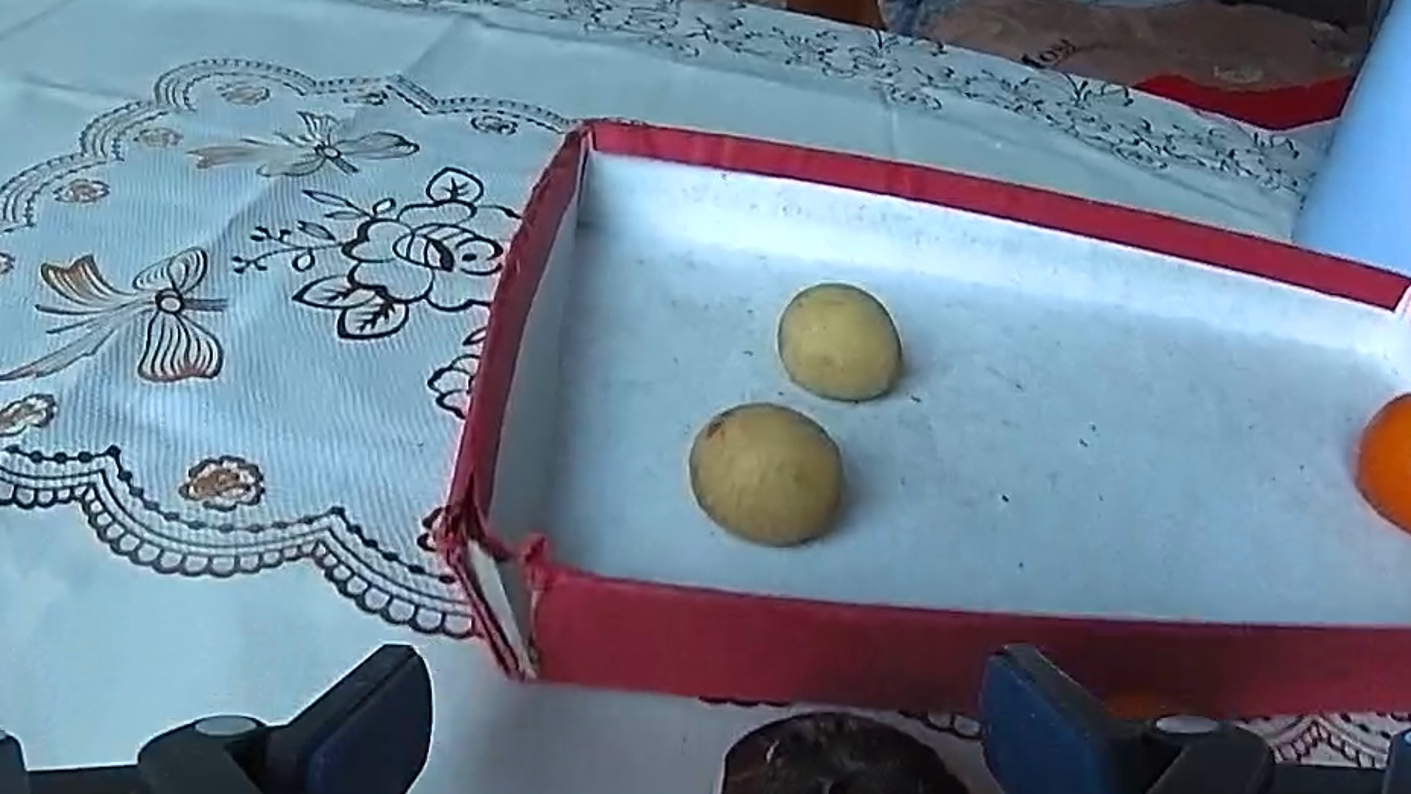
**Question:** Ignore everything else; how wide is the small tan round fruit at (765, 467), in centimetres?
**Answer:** 3.1 centimeters

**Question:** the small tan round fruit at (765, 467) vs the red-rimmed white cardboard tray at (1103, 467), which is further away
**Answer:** the red-rimmed white cardboard tray

